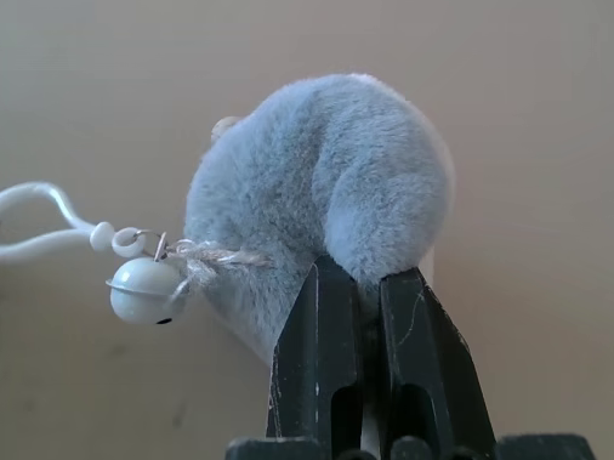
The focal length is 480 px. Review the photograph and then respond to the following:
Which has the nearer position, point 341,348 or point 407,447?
point 407,447

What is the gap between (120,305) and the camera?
5.43 inches

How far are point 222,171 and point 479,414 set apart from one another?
0.314 feet

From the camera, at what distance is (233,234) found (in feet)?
0.45

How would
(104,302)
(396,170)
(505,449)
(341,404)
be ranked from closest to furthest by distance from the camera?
(505,449) < (341,404) < (396,170) < (104,302)

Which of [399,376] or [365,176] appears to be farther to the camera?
[365,176]

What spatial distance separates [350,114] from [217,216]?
0.05 m

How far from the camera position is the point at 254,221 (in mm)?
135

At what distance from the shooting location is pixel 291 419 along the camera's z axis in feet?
0.27

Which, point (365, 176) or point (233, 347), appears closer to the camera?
point (365, 176)

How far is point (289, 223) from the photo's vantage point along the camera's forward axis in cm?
13.2

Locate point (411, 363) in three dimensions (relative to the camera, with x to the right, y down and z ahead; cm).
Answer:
(1.9, 2.5, 8.7)

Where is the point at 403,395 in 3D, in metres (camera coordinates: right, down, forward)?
(0.017, 0.029, 0.084)

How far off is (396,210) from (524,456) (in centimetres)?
6.5

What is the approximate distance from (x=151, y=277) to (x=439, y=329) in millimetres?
83

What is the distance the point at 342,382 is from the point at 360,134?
0.07m

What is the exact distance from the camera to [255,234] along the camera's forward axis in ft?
0.44

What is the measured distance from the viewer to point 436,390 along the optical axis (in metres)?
0.08

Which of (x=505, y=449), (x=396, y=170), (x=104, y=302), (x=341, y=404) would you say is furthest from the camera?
(x=104, y=302)

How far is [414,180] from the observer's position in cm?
11.7

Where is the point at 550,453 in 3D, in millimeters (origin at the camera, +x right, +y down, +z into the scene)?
(32, 29, 60)

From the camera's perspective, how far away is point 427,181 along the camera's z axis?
0.12 meters

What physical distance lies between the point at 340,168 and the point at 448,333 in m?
0.05
